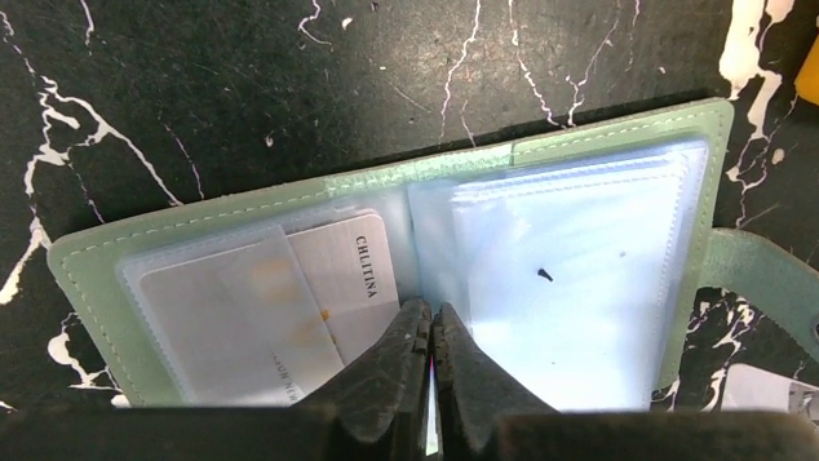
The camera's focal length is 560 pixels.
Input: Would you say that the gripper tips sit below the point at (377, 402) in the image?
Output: No.
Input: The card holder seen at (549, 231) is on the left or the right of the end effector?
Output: Right.
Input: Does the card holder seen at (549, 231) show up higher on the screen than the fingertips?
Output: Yes.
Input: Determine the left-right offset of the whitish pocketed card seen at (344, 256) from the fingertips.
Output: Left: 0.02 metres.
